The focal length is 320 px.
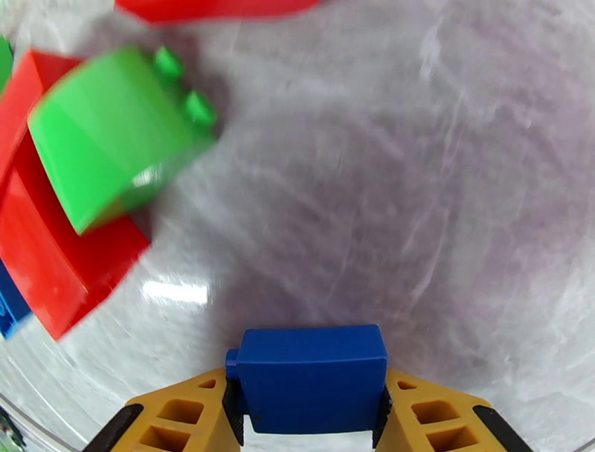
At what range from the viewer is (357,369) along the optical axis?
0.07 meters

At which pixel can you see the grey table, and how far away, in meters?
(446, 186), 0.075 meters

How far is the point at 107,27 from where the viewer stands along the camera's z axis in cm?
6.7

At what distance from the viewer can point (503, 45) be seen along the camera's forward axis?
2.47 inches

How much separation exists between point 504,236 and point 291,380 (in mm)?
71

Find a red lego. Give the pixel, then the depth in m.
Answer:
(59, 253), 0.053 m

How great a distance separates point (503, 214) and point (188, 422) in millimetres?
104

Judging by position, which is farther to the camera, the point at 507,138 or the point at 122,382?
the point at 122,382

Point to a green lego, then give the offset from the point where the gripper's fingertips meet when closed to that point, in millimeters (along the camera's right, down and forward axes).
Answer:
(111, 141), offset (-41, -66, -39)

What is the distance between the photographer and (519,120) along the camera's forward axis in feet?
0.23

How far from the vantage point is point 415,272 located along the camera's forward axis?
82 mm

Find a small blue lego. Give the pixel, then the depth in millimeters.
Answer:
[309,379], 70 millimeters

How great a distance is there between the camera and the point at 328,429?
75mm

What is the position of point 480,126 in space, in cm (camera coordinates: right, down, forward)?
(4.6, -2.7, 7.0)

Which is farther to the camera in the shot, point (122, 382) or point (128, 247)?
point (122, 382)

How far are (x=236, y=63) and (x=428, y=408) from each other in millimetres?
104

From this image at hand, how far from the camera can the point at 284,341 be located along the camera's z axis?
7.8 cm

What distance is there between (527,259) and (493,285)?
0.01 m

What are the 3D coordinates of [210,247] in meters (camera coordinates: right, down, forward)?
(-0.026, 0.005, 0.084)

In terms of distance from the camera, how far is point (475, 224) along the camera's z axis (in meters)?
0.08
